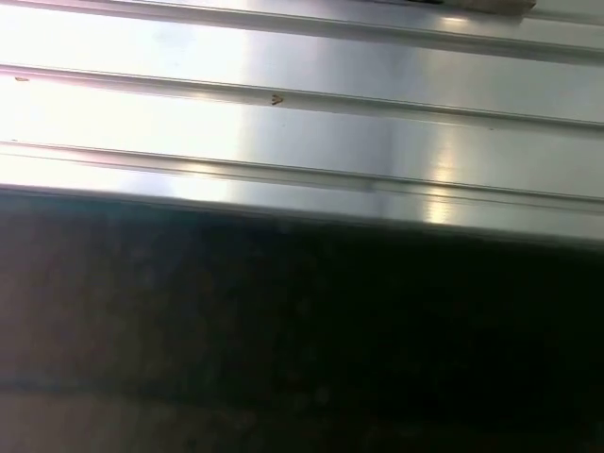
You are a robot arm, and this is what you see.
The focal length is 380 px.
Q: Camera-to-slatted table at pixel x=284, y=95 range (cm)? Round it.
A: Its depth is about 20 centimetres.
Q: How far does point x=312, y=116 lie from the point of view of this shot (cm)? Round it.
A: I'd say 20 centimetres.
Q: What's the depth of point x=586, y=107 in this frame (cm)? Round it.
A: It's about 20 centimetres away.
Q: How far is point x=265, y=113 from me, looking through this camera (cm)? Round it.
A: Somewhere near 20 centimetres.
Q: Give me the range from the camera to point x=487, y=213. Report lengths in cm. Round it.
A: Roughly 20 centimetres from the viewpoint.
